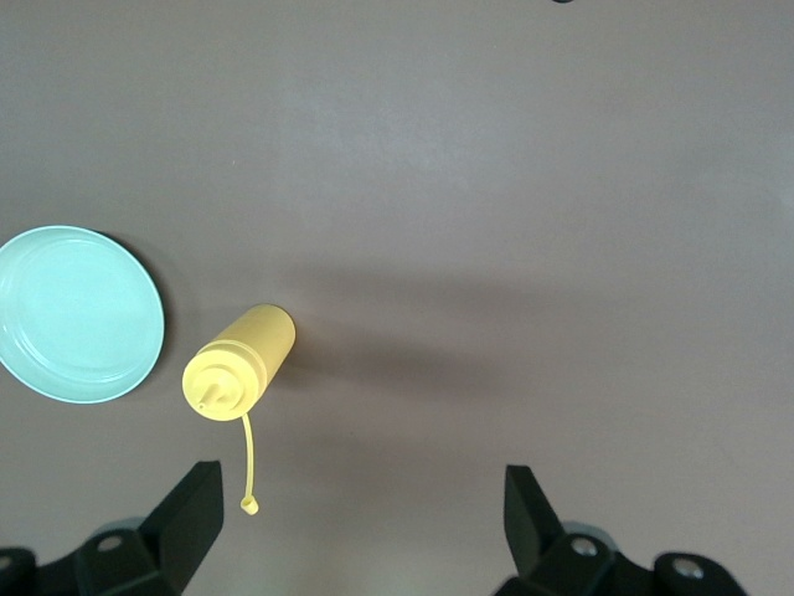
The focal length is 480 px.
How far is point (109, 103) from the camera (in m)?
0.495
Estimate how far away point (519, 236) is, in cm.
51.9
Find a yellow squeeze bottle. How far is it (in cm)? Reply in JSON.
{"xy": [230, 373], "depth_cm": 38.1}
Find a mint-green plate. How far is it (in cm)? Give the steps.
Pixel: (81, 307)
Edges: (81, 229), (81, 402)
Apparent size = 402 - 229 = 173 px
Physical size ≈ 19.7 cm
Depth = focal length * physical size / apparent size = 480 * 19.7 / 173 = 54.7 cm
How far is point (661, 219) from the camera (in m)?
0.515
